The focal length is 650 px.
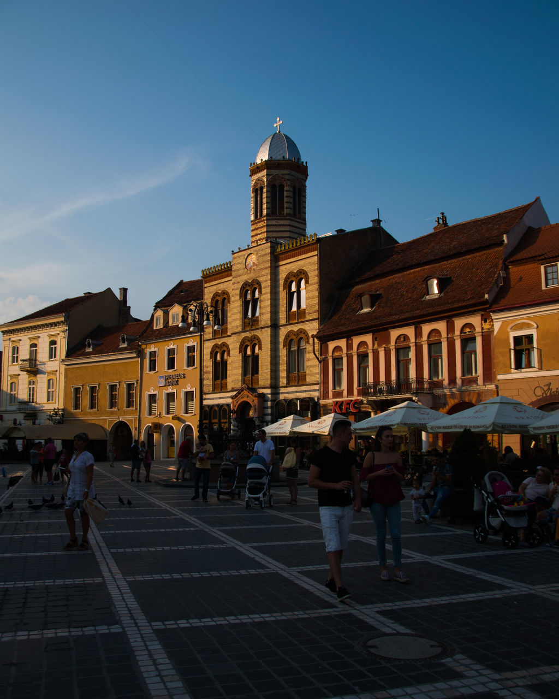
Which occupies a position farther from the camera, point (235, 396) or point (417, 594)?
point (235, 396)

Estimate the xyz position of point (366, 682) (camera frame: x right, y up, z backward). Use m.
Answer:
(0.63, -2.41, -4.70)

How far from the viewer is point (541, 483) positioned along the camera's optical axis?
1222cm

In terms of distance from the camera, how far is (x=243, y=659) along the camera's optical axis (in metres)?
5.20

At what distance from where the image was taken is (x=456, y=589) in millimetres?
7605

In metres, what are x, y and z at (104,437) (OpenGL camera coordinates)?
(-14.42, -7.22, -53.56)

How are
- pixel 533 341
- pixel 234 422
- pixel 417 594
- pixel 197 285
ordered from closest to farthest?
pixel 417 594 < pixel 533 341 < pixel 234 422 < pixel 197 285

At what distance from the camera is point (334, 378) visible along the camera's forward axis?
1495 inches

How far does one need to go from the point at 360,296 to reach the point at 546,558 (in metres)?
28.4

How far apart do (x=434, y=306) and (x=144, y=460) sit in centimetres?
1552

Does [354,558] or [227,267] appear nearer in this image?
[354,558]

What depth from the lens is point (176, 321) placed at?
51.6 metres

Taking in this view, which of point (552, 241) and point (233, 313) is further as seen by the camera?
point (233, 313)

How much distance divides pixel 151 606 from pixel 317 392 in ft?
106

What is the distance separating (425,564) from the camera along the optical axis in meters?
9.09

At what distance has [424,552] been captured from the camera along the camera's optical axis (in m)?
10.0

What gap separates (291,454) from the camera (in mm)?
17875

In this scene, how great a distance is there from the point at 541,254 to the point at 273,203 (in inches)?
883

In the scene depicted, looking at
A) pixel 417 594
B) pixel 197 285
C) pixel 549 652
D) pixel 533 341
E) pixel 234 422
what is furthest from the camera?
pixel 197 285

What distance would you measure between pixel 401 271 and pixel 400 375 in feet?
20.5

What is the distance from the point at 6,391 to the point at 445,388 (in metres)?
46.6

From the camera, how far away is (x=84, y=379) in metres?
57.1

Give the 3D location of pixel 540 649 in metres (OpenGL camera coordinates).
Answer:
(2.19, -2.51, -5.45)
